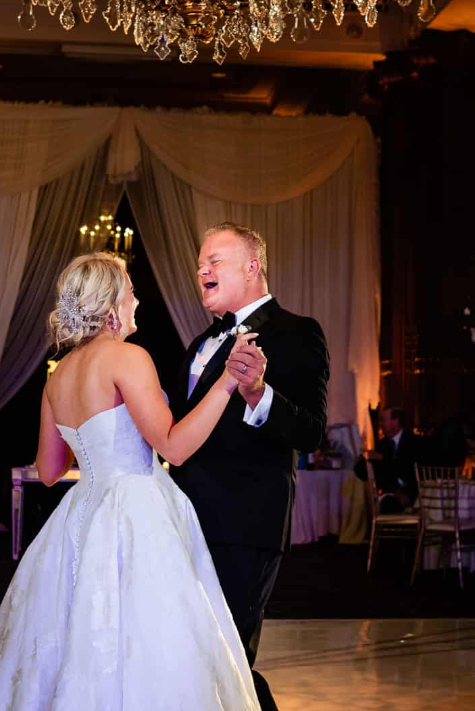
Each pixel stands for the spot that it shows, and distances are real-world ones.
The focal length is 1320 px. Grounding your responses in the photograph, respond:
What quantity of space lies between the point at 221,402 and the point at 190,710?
634mm

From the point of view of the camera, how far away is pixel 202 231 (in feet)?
38.5

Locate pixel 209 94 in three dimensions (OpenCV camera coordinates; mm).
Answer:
(-285, -2635, 13177)

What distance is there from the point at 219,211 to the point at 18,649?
9.22 m

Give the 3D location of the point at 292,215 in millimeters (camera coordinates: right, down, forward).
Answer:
(501, -1282, 12048)

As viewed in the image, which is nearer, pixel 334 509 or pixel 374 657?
pixel 374 657

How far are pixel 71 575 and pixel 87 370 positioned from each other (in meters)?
0.45

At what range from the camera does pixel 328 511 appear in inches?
454

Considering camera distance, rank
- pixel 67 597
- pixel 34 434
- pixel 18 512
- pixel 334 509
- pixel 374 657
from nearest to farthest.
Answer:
pixel 67 597 → pixel 374 657 → pixel 18 512 → pixel 334 509 → pixel 34 434

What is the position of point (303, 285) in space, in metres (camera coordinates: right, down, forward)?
(0.60, -0.65, 12.08)

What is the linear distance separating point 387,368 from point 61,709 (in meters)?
9.29

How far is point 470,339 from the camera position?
10929 millimetres

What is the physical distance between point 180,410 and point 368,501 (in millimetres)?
8446

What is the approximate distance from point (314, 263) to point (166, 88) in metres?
2.51

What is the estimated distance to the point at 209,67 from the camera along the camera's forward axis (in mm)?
12197

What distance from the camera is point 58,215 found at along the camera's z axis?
11.9 meters

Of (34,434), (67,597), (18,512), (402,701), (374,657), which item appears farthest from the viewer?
(34,434)

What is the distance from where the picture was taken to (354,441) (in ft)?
39.2

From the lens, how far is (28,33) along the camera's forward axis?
440 inches

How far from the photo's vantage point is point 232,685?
282 cm

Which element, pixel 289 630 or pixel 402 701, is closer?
pixel 402 701

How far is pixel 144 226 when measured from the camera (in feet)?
39.0

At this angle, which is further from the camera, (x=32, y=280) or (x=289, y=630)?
(x=32, y=280)
